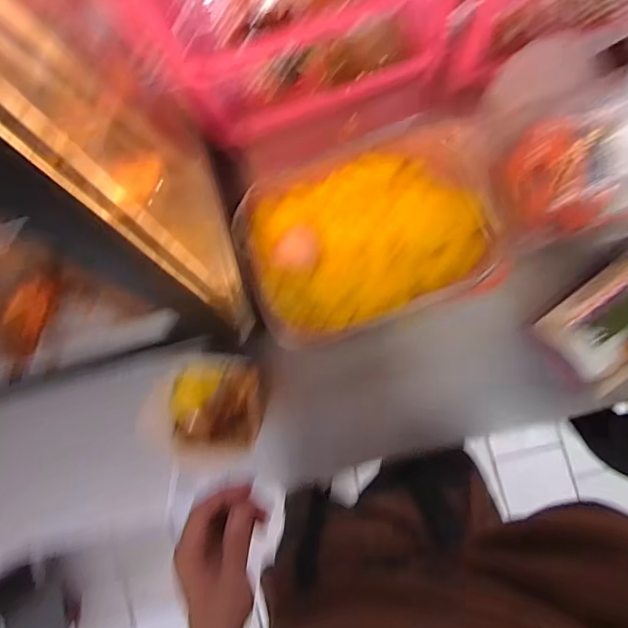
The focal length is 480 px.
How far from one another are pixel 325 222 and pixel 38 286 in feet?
1.08

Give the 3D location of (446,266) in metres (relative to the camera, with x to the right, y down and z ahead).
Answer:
(0.162, -0.058, 0.582)

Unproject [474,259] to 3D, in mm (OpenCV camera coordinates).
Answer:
(196, -66, 581)

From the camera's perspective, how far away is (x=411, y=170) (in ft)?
2.02

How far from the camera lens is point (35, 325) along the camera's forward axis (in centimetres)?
50.9

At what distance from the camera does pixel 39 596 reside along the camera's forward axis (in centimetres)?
158.6

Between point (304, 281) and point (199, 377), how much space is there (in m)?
0.18

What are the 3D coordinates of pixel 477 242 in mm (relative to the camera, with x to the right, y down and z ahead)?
(197, -86, 572)

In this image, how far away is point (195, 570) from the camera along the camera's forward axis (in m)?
0.39

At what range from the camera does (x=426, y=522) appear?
1.713 ft

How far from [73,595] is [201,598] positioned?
1.75m

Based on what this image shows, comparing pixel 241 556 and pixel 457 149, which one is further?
pixel 457 149

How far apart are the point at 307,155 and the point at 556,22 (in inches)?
14.37

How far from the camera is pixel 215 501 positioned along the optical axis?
1.297 ft

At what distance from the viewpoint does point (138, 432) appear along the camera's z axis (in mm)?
1791

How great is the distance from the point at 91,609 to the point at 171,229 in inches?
72.20

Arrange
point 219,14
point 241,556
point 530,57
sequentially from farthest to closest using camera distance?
point 530,57 > point 219,14 > point 241,556

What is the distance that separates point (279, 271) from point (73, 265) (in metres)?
0.23

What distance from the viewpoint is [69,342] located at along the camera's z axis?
532 millimetres

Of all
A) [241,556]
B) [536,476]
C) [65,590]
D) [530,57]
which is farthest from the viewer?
[65,590]

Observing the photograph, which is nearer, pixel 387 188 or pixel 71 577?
pixel 387 188

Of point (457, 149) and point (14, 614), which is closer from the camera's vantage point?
point (457, 149)

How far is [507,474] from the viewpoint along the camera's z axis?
1455 mm
